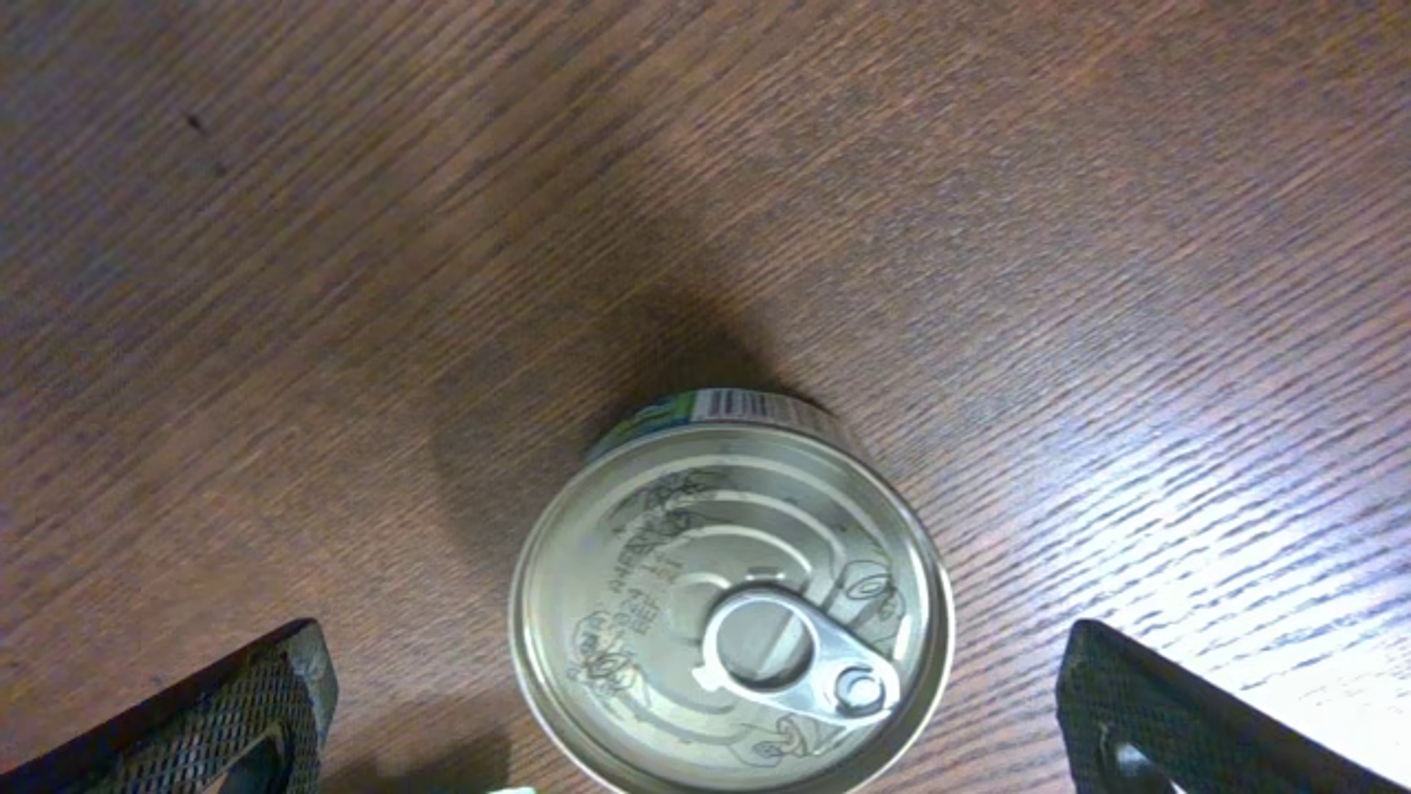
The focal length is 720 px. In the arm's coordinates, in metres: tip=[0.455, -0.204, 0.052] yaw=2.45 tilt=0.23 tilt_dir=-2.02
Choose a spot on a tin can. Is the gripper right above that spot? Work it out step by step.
Tin can: at (733, 607)
Where the gripper would land: (707, 569)
Gap right in the picture ≈ 0.004 m
Gap up in the picture ≈ -0.006 m
Picture right, in the arm's axes = (cos(yaw), sin(yaw)) = (cos(2.45), sin(2.45)) = (-0.770, 0.638)
Picture up, in the arm's axes = (-sin(yaw), cos(yaw)) = (-0.638, -0.770)
Move = gap right × picture right + gap up × picture up = 0.004 × (-0.770, 0.638) + (-0.006) × (-0.638, -0.770) = (0.001, 0.007) m
Target = tip + move = (0.455, -0.204) + (0.001, 0.007) = (0.456, -0.197) m
Length of the move = √(0.001² + 0.007²) = 0.007 m
Lined up (within 0.02 m)? 0.007 < 0.02, so yes
